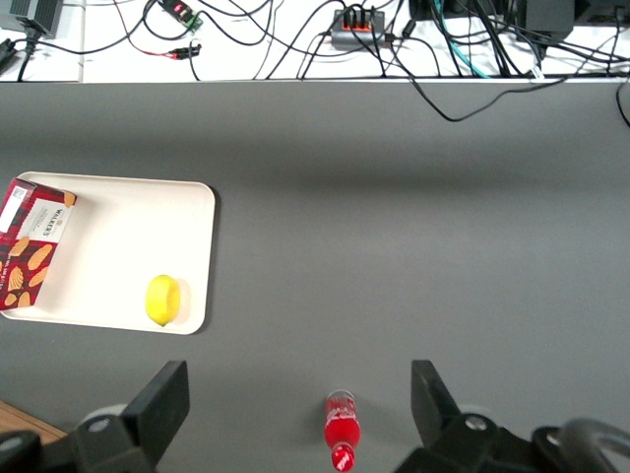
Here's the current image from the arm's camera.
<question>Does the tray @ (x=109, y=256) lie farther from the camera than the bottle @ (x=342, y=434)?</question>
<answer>yes</answer>
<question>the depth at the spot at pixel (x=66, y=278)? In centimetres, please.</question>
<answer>Its depth is about 67.7cm.</answer>
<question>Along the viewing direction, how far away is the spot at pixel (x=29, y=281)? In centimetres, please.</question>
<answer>Around 64.4cm.</answer>
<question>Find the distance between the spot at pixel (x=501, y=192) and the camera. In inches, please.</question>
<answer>26.5in.</answer>
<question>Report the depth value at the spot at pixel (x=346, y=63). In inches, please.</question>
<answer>Close to 27.9in.</answer>
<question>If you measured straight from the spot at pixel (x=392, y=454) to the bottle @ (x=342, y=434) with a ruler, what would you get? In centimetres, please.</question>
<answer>About 20.7cm apart.</answer>
